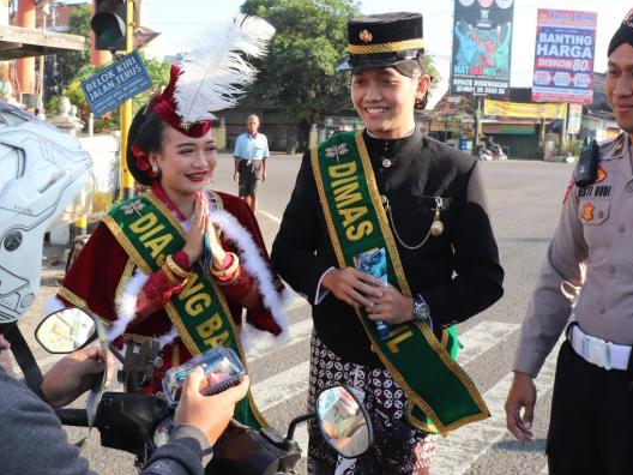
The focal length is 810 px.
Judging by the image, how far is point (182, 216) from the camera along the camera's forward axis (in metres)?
2.71

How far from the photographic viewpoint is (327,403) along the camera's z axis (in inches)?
65.1

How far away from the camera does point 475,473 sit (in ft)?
13.1

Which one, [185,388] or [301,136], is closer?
[185,388]

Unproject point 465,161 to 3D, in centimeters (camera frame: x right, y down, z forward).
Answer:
(49, -25, 267)

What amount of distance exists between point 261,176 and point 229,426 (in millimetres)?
15213

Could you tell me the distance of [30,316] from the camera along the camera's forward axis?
7122 millimetres

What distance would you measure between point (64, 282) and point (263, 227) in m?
10.7

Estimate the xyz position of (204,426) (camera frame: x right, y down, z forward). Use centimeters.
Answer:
(-20, 34, 146)

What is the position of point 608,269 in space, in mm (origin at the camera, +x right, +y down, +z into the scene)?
(860, 93, 2426)

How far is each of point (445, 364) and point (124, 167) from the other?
19.3ft

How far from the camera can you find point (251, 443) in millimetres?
1621

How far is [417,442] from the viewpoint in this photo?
2592 millimetres

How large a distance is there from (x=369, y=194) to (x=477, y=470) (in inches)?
77.0

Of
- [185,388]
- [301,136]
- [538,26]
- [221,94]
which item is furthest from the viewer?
[538,26]

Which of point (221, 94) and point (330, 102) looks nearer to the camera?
point (221, 94)

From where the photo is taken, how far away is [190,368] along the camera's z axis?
5.26 ft

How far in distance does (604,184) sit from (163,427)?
1565 millimetres

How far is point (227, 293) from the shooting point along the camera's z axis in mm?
2703

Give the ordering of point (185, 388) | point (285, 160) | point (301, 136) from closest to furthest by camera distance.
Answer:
point (185, 388), point (285, 160), point (301, 136)

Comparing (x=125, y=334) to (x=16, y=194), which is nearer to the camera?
(x=16, y=194)

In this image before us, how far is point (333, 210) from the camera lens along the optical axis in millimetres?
2721

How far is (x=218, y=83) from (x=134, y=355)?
3.32 feet
